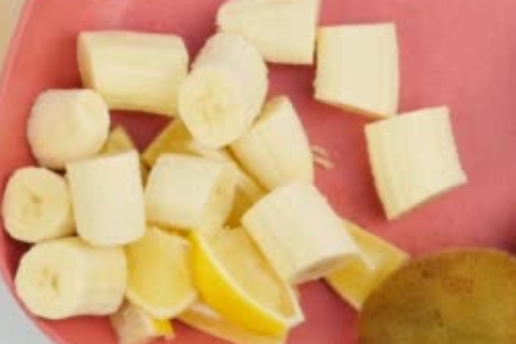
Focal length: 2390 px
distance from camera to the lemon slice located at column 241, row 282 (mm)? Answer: 833 mm.
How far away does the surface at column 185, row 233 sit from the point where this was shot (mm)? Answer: 851 mm.
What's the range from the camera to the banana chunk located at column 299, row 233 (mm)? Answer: 836 mm.
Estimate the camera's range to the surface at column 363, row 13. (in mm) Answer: 889 mm.
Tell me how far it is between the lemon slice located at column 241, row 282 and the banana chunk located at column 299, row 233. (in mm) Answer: 27 mm.
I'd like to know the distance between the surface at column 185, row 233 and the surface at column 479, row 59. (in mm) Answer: 130 mm.
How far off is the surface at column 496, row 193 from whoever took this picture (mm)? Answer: 878 mm.
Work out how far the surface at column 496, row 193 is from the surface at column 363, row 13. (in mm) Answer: 82 mm.
